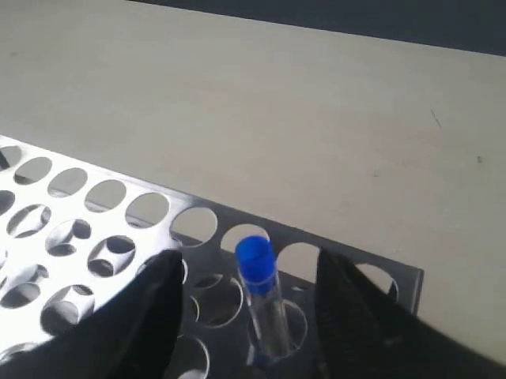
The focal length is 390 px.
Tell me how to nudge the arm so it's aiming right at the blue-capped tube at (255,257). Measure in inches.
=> Right: 0.1 inches, up: 0.2 inches
